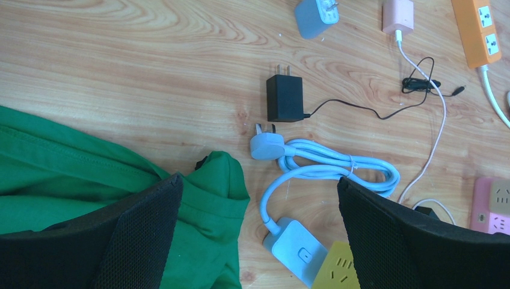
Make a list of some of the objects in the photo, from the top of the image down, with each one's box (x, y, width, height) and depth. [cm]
yellow power strip: [452, 0, 50, 69]; 44.8 cm
black power adapter: [266, 65, 38, 57]; 28.1 cm
green cloth: [0, 106, 250, 183]; 20.4 cm
yellow power strip: [312, 241, 48, 48]; 24.9 cm

